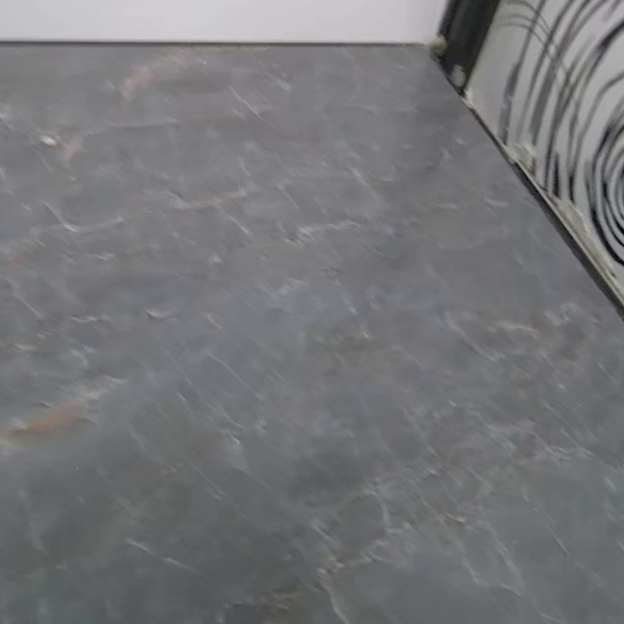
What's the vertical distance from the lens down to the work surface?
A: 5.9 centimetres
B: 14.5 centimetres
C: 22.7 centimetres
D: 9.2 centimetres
C
